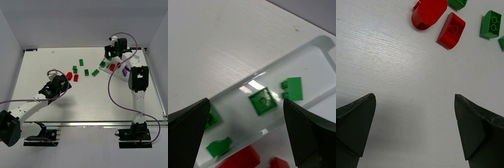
- The round red brick @ (429, 9): how far in front of the fingers, along the direction the hand points? Tell me briefly.
- Approximately 6.1 inches.
- The red block @ (451, 30): how far in front of the fingers, along the direction the hand points? Tell me briefly.
- 6.1 inches forward.
- To center the gripper on the red block @ (451, 30), go left or right? Tell me briefly.
- Right, no doubt.
- left/right distance from the fingertips to the round red brick @ (429, 9)
Tell me briefly.
- 0.8 inches to the right, more or less.
